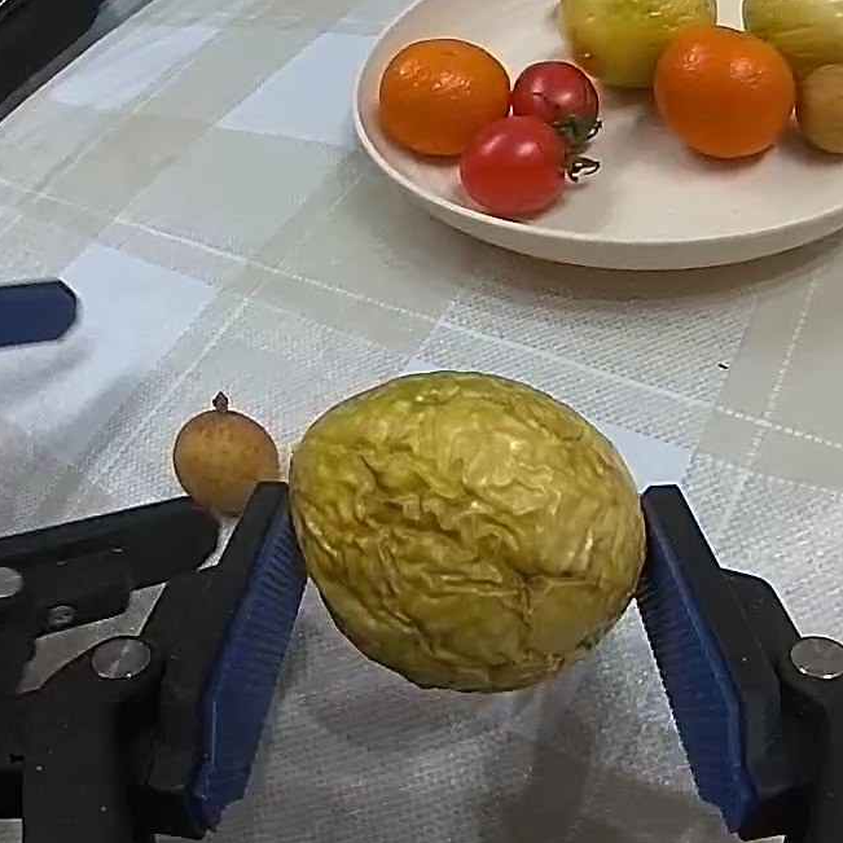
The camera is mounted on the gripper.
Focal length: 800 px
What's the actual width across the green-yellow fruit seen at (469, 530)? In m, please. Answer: ~0.045 metres
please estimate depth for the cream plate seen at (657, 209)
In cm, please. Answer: ~24.5 centimetres
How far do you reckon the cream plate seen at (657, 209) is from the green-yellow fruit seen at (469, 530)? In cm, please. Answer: ~17.1 centimetres
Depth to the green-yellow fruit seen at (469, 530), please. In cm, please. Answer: ~9.6 centimetres
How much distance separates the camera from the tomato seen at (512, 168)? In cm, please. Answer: ~23.9 centimetres
